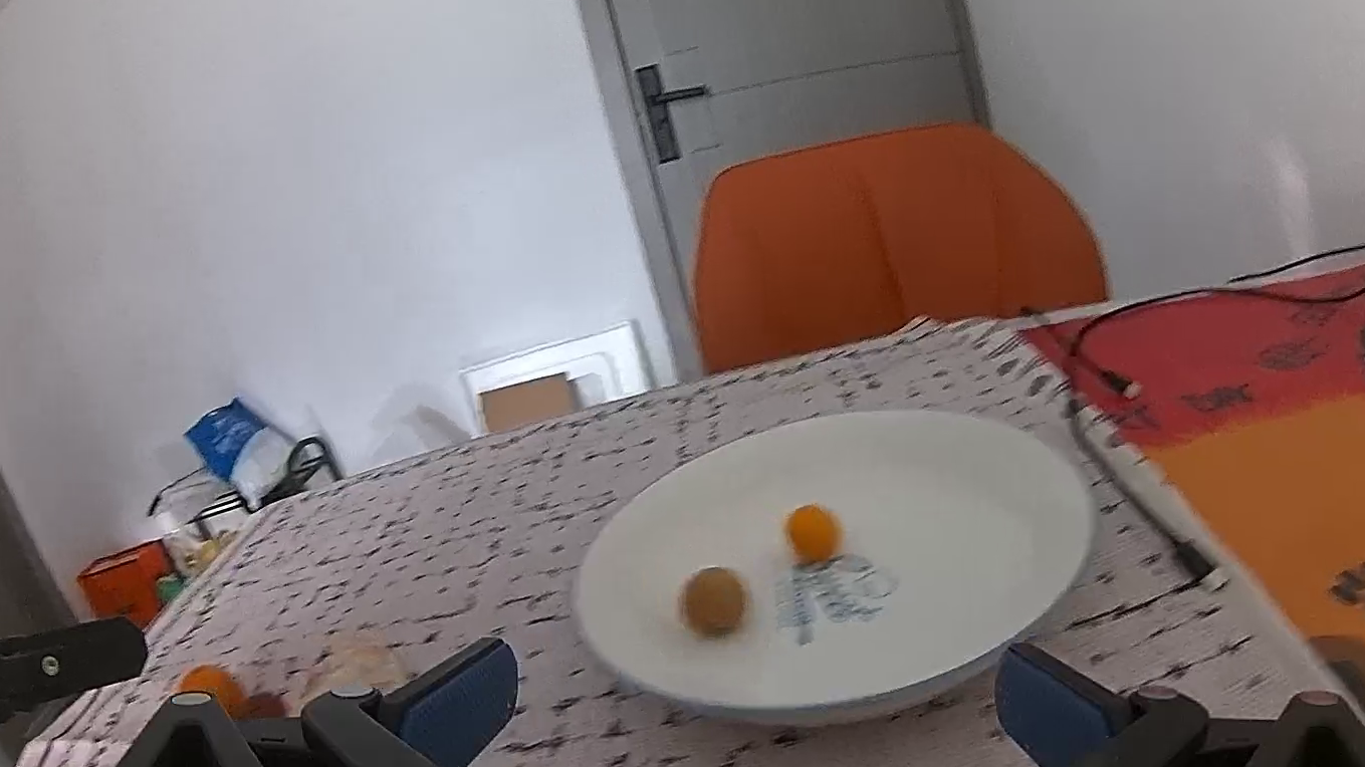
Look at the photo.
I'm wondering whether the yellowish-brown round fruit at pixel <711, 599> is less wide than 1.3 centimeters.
no
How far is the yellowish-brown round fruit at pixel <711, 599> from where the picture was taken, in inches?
~11.2 inches
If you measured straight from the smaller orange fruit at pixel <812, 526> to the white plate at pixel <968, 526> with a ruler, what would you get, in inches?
~2.7 inches
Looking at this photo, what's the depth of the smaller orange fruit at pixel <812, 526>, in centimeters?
~32.1 centimeters
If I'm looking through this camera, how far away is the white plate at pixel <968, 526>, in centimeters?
~31.5 centimeters
